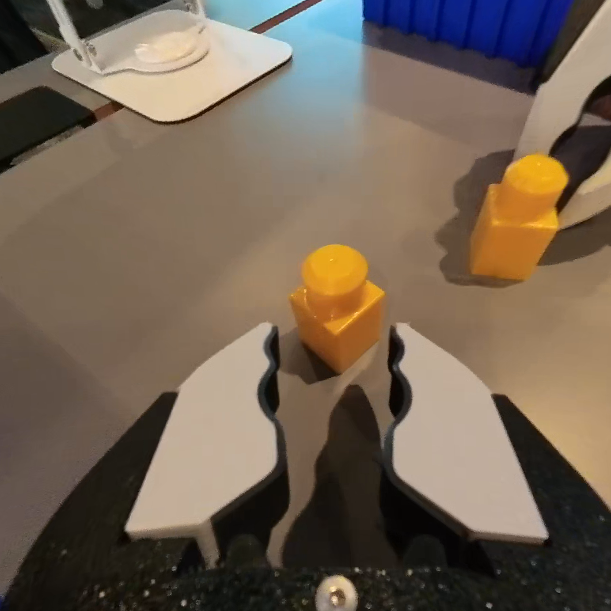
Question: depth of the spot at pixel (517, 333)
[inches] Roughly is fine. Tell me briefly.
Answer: 7 in, roughly.

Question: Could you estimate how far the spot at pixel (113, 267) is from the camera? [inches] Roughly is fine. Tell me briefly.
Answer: That's 10 in.

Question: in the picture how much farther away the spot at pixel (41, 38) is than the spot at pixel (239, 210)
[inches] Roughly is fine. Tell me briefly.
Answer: 100 in.

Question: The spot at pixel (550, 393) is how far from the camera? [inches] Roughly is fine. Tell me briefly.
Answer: About 6 in.

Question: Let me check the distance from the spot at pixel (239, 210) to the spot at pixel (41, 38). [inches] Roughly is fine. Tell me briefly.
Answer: About 137 in apart.

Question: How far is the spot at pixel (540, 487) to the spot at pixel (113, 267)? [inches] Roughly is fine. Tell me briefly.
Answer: Somewhere around 10 in.

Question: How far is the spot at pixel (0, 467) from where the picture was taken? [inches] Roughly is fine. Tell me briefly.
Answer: Roughly 7 in.

